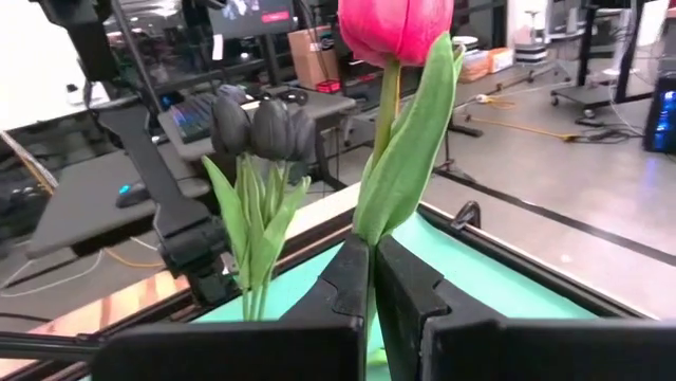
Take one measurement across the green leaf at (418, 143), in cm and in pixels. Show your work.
True size ≈ 1.3 cm
Edges: (396, 132), (437, 153)
Apparent size = √((437 - 396)² + (153 - 132)²) = 46 px
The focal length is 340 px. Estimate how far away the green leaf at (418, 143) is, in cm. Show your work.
Depth = focal length × true size / apparent size = 340 × 1.3 / 46 = 9.6 cm
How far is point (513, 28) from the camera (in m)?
4.547
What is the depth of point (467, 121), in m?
3.419
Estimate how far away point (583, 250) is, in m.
1.650
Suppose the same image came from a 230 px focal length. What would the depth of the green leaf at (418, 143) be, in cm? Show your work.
Depth = focal length × true size / apparent size = 230 × 1.3 / 46 = 6.5 cm
